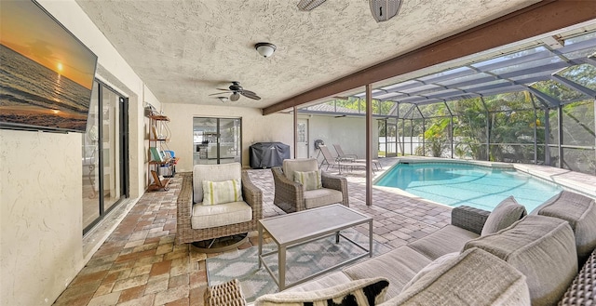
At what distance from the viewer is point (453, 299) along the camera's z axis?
47 cm

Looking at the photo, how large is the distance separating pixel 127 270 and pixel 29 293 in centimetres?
66

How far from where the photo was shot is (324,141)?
33.8ft

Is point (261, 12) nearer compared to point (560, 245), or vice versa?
point (560, 245)

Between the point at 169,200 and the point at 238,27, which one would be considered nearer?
the point at 238,27

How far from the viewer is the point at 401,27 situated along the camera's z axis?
239 centimetres

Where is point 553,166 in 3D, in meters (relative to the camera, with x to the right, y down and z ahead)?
(8.97, 0.46, 7.57)

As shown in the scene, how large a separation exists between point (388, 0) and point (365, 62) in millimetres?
2144

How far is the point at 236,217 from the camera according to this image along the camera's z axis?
2.38 metres

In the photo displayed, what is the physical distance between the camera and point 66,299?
166cm

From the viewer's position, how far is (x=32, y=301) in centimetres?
142

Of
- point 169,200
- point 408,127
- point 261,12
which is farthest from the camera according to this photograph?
point 408,127

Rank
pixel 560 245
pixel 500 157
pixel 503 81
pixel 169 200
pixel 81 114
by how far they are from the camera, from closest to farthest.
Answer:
pixel 560 245 → pixel 81 114 → pixel 169 200 → pixel 503 81 → pixel 500 157

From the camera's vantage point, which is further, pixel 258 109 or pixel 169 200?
pixel 258 109

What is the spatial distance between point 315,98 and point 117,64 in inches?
149

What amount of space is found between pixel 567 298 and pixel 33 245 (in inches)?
104

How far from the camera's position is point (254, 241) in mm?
2576

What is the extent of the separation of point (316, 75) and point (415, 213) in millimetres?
3039

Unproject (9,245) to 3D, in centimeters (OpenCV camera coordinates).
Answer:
(-169, 54, 126)

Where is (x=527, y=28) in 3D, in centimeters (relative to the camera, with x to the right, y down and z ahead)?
(217, -118, 204)

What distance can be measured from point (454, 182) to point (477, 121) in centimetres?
539

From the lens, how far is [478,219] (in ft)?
5.77

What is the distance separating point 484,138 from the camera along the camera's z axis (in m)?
9.66
